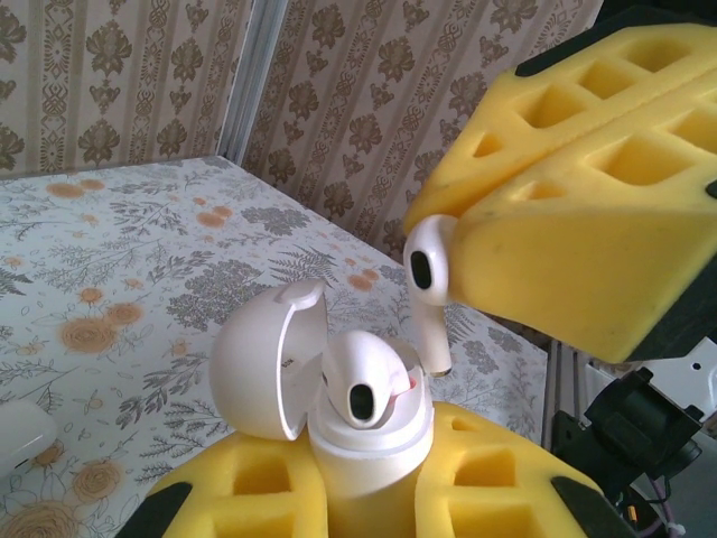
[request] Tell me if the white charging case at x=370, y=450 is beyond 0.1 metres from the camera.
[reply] No.
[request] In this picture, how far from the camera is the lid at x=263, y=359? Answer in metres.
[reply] 0.064 metres.
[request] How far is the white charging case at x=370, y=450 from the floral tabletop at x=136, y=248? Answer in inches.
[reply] 20.9 inches.
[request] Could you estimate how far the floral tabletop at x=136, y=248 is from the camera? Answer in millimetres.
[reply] 518 millimetres.
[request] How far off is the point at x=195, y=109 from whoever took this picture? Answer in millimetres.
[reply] 790 millimetres.
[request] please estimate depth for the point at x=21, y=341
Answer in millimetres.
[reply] 358 millimetres.
